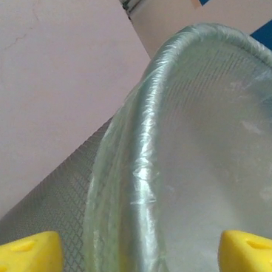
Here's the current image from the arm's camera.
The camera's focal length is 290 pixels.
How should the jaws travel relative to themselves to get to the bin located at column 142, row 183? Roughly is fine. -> 0cm to the right, 2cm up, 0cm forward.
